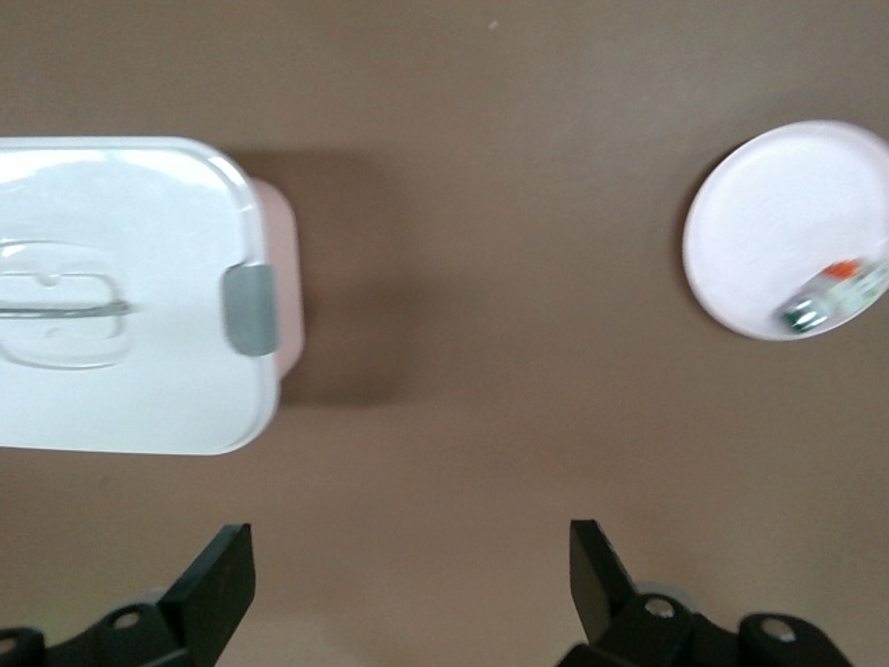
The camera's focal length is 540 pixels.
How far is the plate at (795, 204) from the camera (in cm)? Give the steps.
True size ≈ 18.5 cm
Edges: (786, 127), (786, 339)
Size in pixels = 339 − 127 = 212 px
Depth = focal length × true size ÷ size in pixels = 540 × 18.5 ÷ 212 = 47.1 cm
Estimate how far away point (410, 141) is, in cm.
49.3
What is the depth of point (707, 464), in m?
0.539
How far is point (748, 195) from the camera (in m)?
0.470
